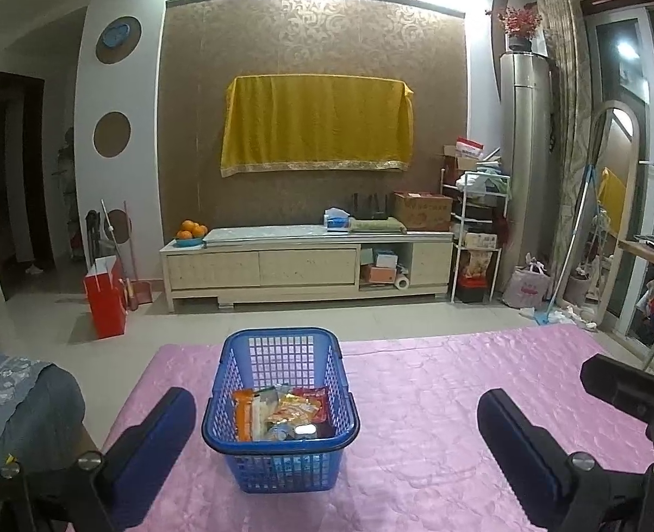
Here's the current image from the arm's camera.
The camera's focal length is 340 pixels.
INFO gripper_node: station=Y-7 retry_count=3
what's the real distance the long low cabinet located at column 307, row 265 to the blue plastic basket located at column 242, row 361
(Unit: meters) Just the number.

1.31

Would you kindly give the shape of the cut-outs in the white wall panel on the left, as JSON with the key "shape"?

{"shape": "round"}

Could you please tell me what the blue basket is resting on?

It is resting on a pink quilted cover.

Between the red bag located at column 104, row 296 and the blue plastic basket located at column 242, row 361, which is at greater depth?

red bag

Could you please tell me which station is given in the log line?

Station Y-7

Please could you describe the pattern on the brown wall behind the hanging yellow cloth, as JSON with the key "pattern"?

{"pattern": "ornate floral-style"}

How far is it from the pink tablecloth located at column 416, row 415 over to the spot at pixel column 48, row 323 in meters? Just the number.

2.22

Give the depth of the pink tablecloth located at column 416, row 415 relative to the camera. (Unit: meters) Just the number.

0.50

